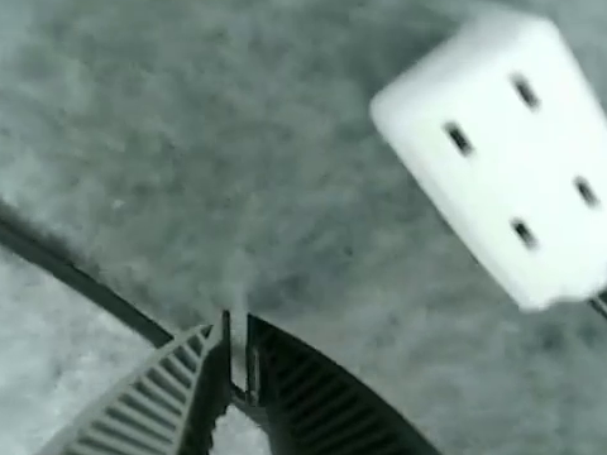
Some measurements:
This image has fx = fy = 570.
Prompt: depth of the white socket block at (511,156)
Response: roughly 8.9 centimeters

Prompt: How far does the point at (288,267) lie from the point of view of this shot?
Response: roughly 11.2 centimeters

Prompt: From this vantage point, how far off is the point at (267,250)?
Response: roughly 11.0 centimeters

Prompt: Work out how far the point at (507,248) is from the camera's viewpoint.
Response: roughly 9.5 centimeters

